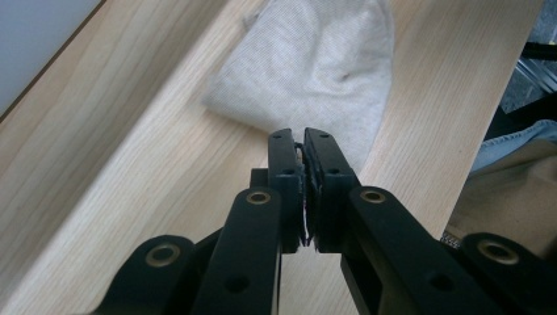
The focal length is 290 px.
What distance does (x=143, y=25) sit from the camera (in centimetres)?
13.9

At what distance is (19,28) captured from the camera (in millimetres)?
100

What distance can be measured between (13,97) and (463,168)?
23.6 cm

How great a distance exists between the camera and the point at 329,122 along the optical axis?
127 millimetres

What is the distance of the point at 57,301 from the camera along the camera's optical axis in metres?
0.12

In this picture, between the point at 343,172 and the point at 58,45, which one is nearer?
the point at 343,172

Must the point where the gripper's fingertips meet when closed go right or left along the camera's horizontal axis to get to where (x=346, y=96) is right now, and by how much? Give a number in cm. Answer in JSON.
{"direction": "right", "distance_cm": 2.2}

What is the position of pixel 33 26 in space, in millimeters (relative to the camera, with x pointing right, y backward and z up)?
(-91, -105, 49)

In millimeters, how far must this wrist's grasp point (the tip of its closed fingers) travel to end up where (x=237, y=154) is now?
44

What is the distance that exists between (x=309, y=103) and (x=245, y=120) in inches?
1.18

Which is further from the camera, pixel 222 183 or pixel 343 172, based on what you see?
pixel 222 183

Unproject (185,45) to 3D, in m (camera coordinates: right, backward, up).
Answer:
(-0.047, -0.143, 0.057)

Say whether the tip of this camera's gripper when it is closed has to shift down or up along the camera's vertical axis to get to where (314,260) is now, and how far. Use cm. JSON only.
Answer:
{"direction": "down", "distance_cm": 4.6}

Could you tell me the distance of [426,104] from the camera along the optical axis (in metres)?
0.17

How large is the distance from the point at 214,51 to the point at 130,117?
5.3 cm

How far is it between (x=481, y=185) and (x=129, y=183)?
24.7cm

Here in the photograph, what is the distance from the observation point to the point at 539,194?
203 millimetres

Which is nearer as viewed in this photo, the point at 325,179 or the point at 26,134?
the point at 325,179

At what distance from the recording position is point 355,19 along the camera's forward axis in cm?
15.0

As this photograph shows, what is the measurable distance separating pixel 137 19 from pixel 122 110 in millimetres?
47

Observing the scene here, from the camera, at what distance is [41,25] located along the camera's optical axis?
0.352 ft

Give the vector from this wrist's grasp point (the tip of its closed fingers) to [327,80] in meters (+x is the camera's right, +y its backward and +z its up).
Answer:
(0.014, -0.024, 0.045)

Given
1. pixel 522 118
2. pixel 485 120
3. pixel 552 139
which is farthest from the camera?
pixel 522 118

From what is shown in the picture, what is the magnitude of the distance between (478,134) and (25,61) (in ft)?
0.79

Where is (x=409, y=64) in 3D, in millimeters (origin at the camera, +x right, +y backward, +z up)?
(80, -175, 57)

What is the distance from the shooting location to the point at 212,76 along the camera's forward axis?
0.14m

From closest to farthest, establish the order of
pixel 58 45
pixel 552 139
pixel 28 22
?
pixel 28 22 → pixel 58 45 → pixel 552 139
